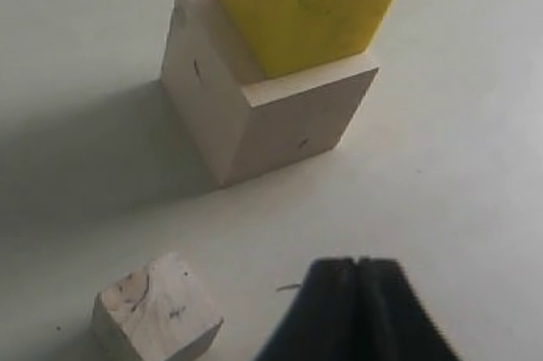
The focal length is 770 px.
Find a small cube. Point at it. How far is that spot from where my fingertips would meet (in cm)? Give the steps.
Where the fingertips would meet: pixel (365, 317), depth ≈ 12.0 cm
Small cube: pixel (156, 319), depth ≈ 32.8 cm
Forward = object depth - fingertip depth = 32.8 - 12.0 = 20.8 cm
Right of the fingertips ≈ -8.6 cm
Down from the fingertips ≈ 5.6 cm
Distance = √(forward² + right² + down²) = √(20.8² + (-8.6)² + 5.6²) = 23.2 cm
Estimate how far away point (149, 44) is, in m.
0.460
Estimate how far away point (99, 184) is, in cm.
39.8
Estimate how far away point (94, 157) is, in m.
0.406
